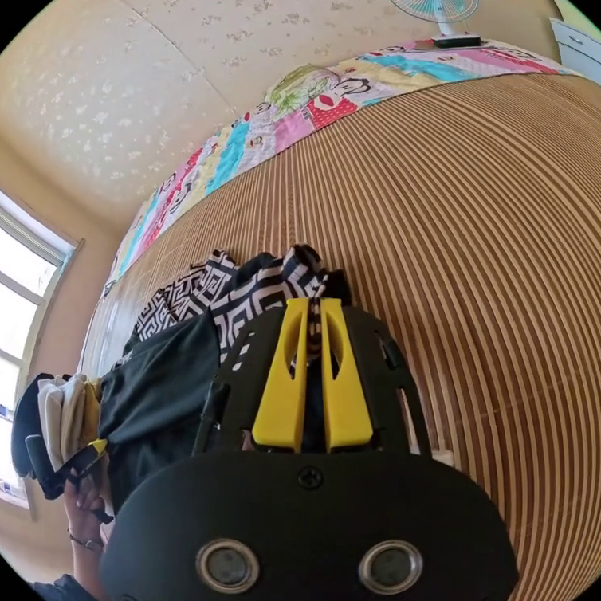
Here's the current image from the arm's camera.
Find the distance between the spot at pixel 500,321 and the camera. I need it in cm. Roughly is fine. Roughly 12 cm.
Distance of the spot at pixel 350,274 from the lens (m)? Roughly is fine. Roughly 0.21 m.
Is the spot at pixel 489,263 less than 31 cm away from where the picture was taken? Yep.
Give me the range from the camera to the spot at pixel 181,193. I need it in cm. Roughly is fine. Roughly 76 cm.
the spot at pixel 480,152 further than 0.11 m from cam Yep.
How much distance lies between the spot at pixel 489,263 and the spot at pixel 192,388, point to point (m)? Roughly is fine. Roughly 0.31 m.
